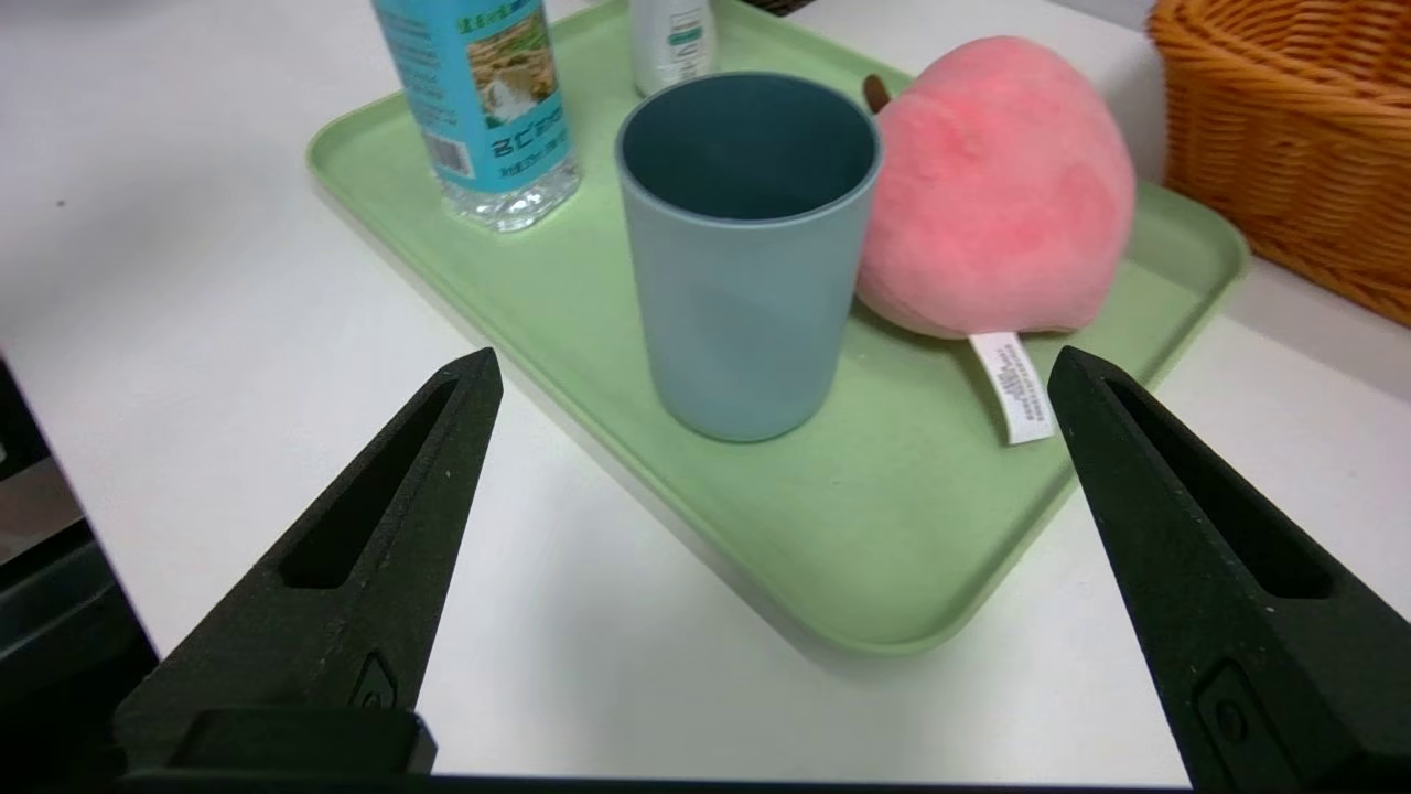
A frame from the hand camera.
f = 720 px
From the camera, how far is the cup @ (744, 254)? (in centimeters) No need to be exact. 18
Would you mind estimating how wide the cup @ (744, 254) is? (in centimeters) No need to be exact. 6
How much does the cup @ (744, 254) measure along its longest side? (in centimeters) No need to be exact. 12
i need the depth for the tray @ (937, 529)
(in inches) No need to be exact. 9
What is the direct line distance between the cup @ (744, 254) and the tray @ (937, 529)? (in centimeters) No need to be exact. 12
